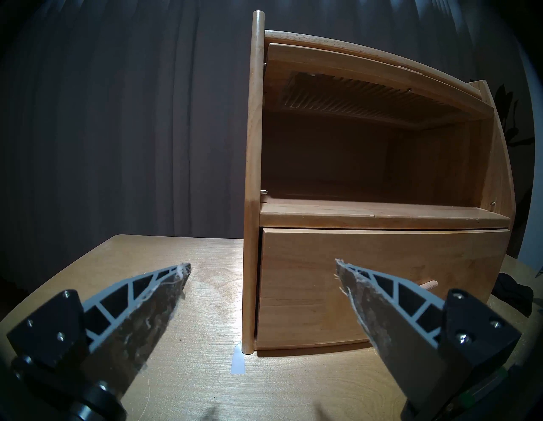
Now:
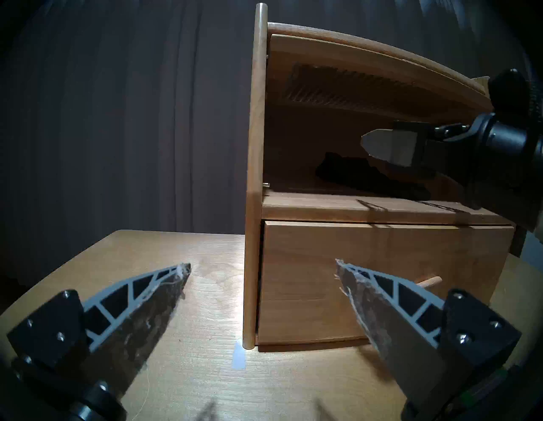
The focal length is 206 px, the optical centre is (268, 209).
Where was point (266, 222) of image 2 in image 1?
[264, 230]
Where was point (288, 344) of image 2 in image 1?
[286, 349]
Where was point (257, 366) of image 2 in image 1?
[256, 371]
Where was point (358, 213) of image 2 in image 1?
[354, 219]
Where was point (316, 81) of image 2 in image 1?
[313, 88]
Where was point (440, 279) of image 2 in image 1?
[435, 283]
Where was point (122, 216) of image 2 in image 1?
[120, 220]
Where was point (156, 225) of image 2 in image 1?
[154, 230]
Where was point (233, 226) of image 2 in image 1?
[231, 233]
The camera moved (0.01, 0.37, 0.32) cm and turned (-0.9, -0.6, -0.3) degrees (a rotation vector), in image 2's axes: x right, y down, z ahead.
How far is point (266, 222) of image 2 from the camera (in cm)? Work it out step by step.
Match in image 1: (264, 230)
Lens distortion: small
Without the rotation = (264, 230) rotated by (0.9, 0.6, 0.3) degrees = (266, 227)
Disparity in y = 227 − 222 = 5 px, too small to triangulate
Estimated depth ≈ 18.2 cm
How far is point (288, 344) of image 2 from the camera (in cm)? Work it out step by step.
Match in image 1: (286, 349)
Lens distortion: too large to triangulate
Estimated depth ≈ 23.3 cm
